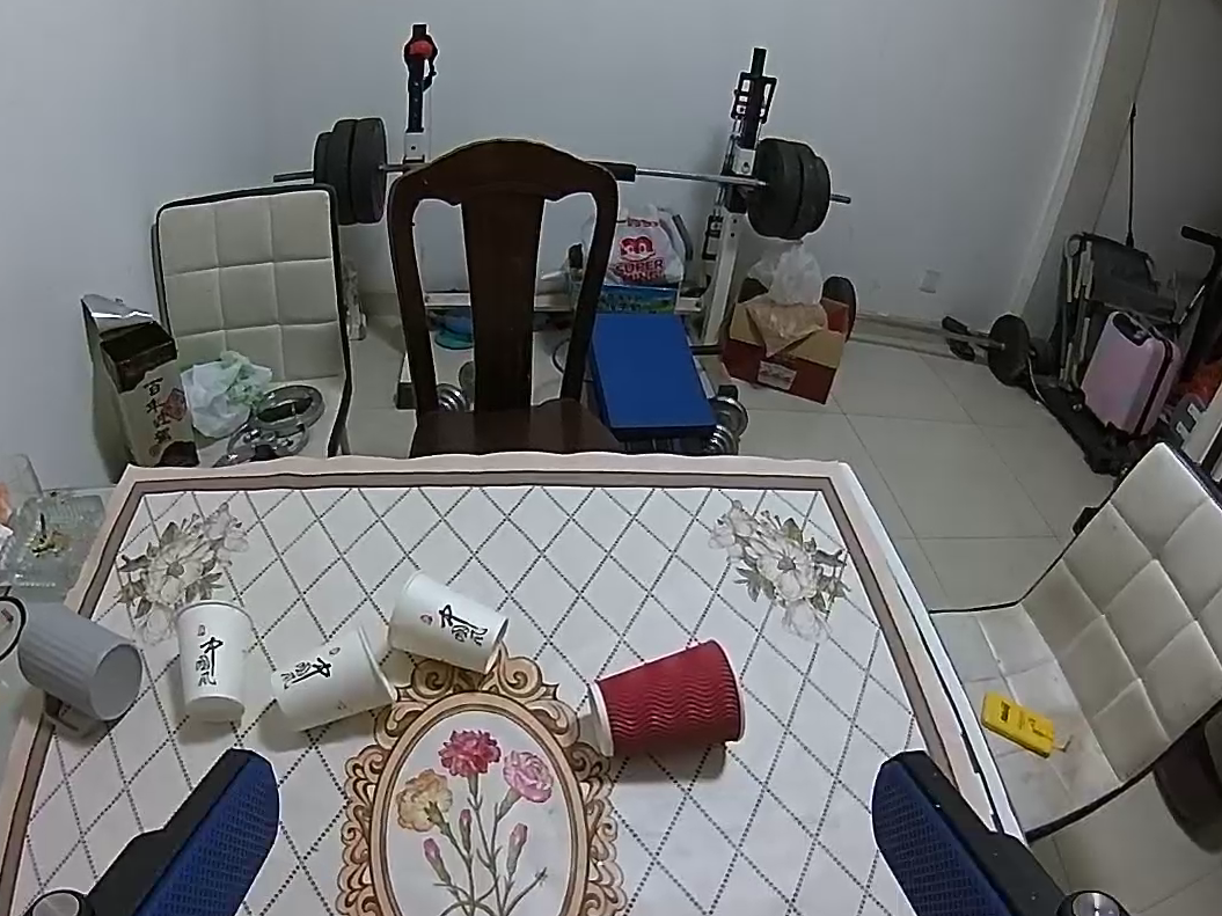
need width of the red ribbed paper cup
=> About 2.8 inches across.
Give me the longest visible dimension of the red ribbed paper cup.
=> I'd put the red ribbed paper cup at 4.5 inches.
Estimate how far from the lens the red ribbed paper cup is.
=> Maybe 21.2 inches.
